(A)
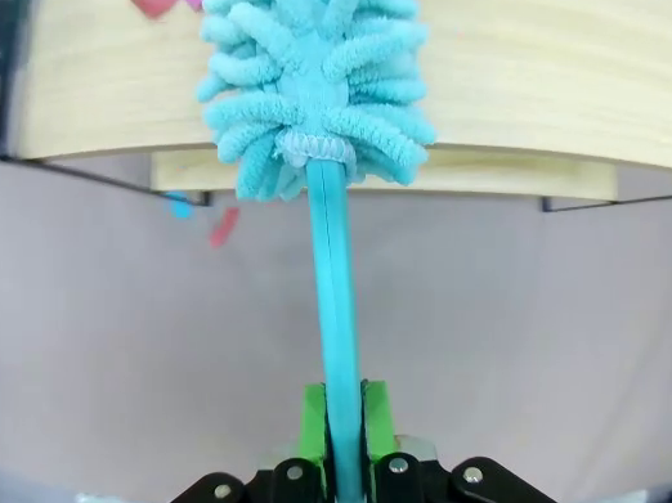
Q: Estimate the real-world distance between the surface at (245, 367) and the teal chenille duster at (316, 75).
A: About 17.8 inches
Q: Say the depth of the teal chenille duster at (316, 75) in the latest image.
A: About 5.3 inches
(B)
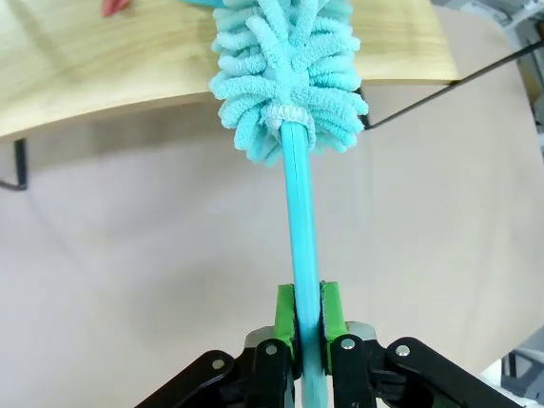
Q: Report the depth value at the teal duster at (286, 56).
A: About 5.0 inches
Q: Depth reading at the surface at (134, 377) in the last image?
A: About 12.4 inches
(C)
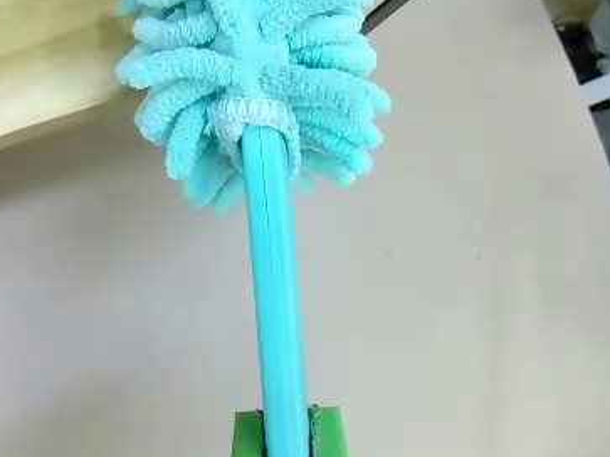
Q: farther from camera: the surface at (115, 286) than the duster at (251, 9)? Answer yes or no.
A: Yes
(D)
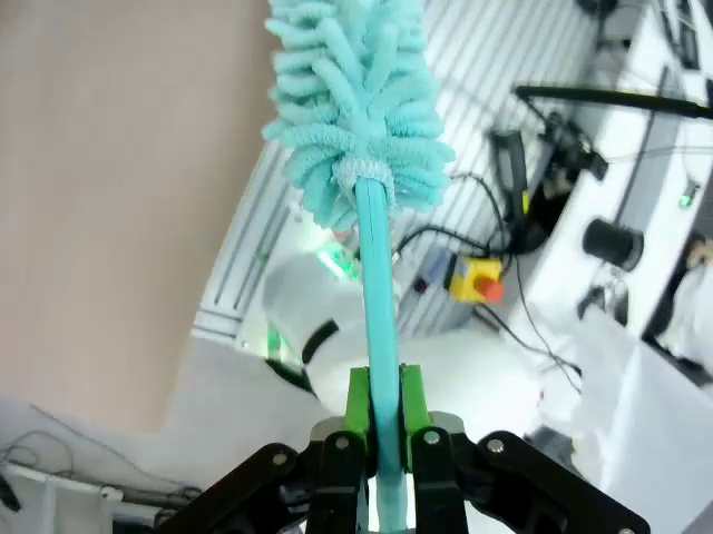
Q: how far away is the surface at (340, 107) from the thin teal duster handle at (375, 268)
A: About 2.2 inches
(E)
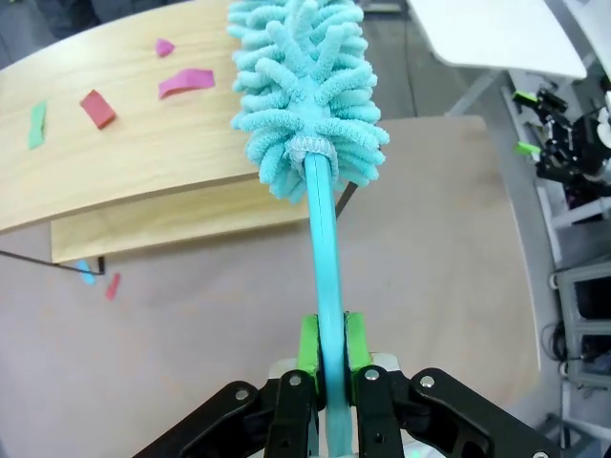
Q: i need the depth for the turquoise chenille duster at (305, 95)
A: About 5.2 inches
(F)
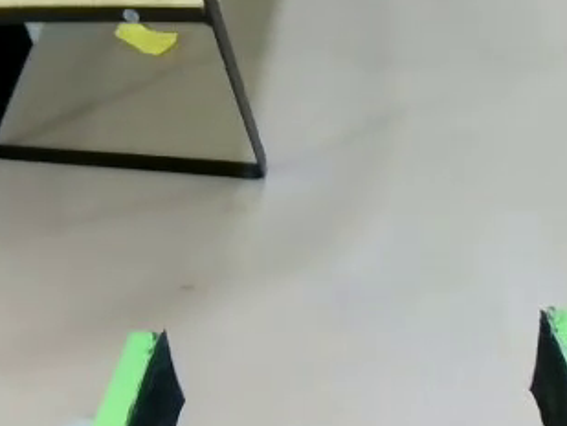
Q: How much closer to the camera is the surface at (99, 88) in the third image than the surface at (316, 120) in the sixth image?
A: 9.5 inches
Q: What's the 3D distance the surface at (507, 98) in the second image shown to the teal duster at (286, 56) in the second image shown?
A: About 22.5 inches
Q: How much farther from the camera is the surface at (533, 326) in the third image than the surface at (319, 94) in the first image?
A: 14.0 inches
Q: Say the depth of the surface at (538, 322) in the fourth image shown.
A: About 26.9 inches
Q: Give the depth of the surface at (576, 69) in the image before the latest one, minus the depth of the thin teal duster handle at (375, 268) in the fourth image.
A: 25.2 inches
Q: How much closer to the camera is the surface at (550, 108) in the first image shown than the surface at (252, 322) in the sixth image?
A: 8.0 inches
